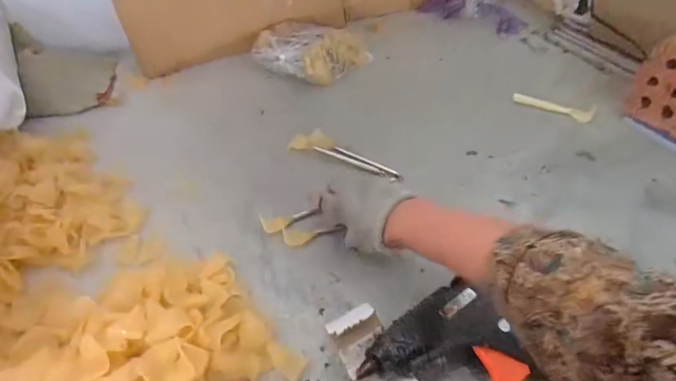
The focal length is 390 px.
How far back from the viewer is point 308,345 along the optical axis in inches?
15.97

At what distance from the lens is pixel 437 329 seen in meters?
0.364

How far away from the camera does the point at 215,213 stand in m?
0.561

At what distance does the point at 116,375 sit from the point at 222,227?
0.219 meters

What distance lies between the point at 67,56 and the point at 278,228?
2.368ft

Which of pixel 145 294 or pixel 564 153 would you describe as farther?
pixel 564 153

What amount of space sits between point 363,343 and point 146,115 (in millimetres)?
617

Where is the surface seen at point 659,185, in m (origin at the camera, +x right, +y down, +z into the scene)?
(0.421, -0.006, 0.512)

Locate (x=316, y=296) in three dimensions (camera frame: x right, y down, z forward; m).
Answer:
(-0.025, 0.122, 0.449)

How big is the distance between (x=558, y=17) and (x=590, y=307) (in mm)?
762

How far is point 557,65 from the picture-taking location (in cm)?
75.8

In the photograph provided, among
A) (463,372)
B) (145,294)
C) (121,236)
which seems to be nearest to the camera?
(463,372)

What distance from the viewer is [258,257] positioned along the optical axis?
48.1 cm

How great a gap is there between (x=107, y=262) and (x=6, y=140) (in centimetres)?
33.4

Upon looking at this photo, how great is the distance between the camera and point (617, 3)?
640mm

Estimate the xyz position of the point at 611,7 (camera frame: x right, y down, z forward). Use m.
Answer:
(0.460, -0.307, 0.656)

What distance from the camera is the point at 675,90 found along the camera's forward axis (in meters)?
0.536

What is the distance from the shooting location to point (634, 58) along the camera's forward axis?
64.7cm

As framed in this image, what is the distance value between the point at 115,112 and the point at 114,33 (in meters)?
0.278

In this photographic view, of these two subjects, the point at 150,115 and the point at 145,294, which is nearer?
the point at 145,294

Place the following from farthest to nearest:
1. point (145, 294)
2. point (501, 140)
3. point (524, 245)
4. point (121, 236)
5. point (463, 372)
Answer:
point (501, 140) > point (121, 236) > point (145, 294) > point (463, 372) > point (524, 245)

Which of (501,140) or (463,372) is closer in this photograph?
(463,372)

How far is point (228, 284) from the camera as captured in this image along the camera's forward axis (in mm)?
450
